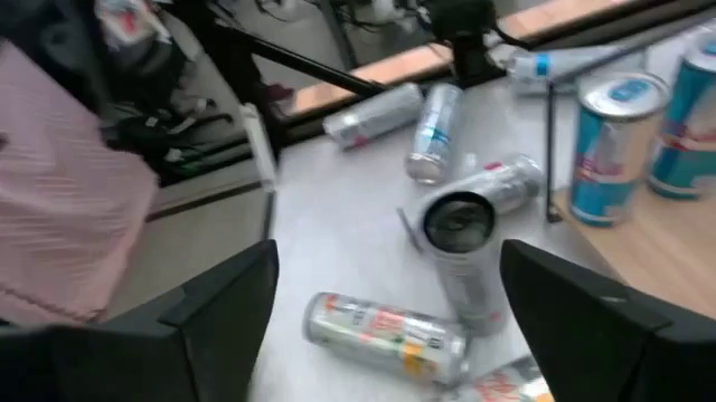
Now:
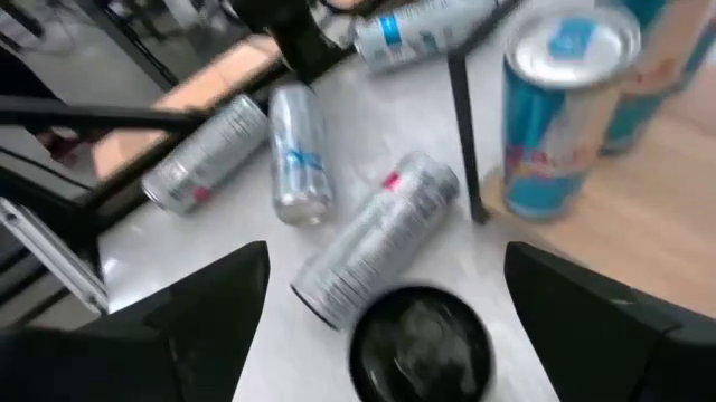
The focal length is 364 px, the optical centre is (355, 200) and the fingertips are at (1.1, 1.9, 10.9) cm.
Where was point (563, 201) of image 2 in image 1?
[605, 210]
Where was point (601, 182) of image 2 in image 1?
[648, 211]
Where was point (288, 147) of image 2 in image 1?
[429, 124]
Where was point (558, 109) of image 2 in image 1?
[604, 131]
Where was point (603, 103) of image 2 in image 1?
[639, 135]
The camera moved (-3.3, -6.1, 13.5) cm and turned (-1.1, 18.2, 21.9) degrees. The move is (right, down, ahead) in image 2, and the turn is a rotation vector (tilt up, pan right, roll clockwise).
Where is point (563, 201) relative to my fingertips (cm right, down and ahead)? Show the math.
Same point in image 1: (605, 210)
Lens distortion: small
With the camera's turn undone = (605, 210) rotated by (1.1, -18.2, -21.9) degrees = (451, 141)
Shift in x = 451 - 563 = -112 px
Pixels from centre = 451 - 355 = 96 px
Depth = (focal length * move right - pixels from centre * move ahead) / shift = (364 * (-3.3) - 96 * 13.5) / (-112) = (-1201.2 - 1296) / (-112) = -2497.2 / (-112) = 22.3 cm
Right of the camera = (x - centre x) * depth / focal length = (563 - 355) * 22.3 / 364 = 12.7 cm
Down from the camera = (y - centre y) * depth / focal length = (201 - 200) * 22.3 / 364 = 0.1 cm
Offset = (right, down, depth) - fingertips = (12.7, 0.1, 22.3) - (1.1, 1.9, 10.9) = (11.6, -1.8, 11.4) cm
Between the fingers? no
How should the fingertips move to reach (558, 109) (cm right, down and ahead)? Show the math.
Same point in image 1: (604, 131)
Lens distortion: small
With the camera's turn undone = (604, 131) rotated by (1.1, -18.2, -21.9) degrees = (426, 76)
Shift in x = 426 - 558 = -132 px
Pixels from centre = 426 - 355 = 71 px
Depth = (focal length * move right - pixels from centre * move ahead) / shift = (364 * (-3.3) - 71 * 13.5) / (-132) = (-1201.2 - 958.5) / (-132) = -2159.7 / (-132) = 16.4 cm
Right of the camera = (x - centre x) * depth / focal length = (558 - 355) * 16.4 / 364 = 9.1 cm
Down from the camera = (y - centre y) * depth / focal length = (109 - 200) * 16.4 / 364 = -4.1 cm
Offset = (right, down, depth) - fingertips = (9.1, -4.1, 16.4) - (1.1, 1.9, 10.9) = (8.0, -6.0, 5.5) cm
Between the fingers? no
